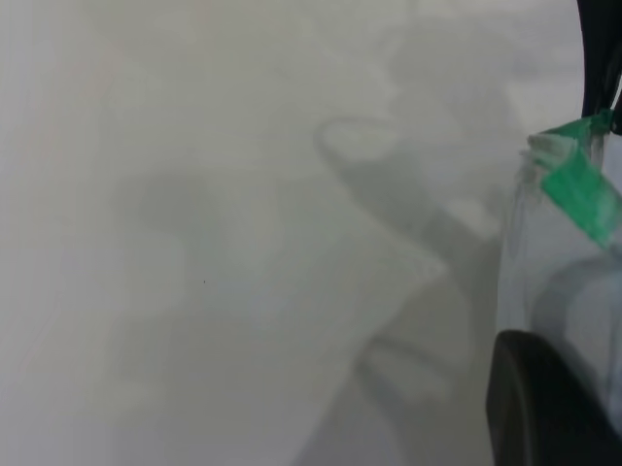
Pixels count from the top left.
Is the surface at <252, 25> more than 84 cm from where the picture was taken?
no

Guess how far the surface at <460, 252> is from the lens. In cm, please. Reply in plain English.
The distance between the lens and the surface at <460, 252> is 33.3 cm.

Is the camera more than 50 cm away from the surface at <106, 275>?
no

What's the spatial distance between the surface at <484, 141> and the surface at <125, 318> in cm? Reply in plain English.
The actual distance between the surface at <484, 141> and the surface at <125, 318> is close to 24.1 cm.

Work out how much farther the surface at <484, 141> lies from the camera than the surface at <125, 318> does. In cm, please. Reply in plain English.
The depth offset of the surface at <484, 141> relative to the surface at <125, 318> is 8.9 cm.

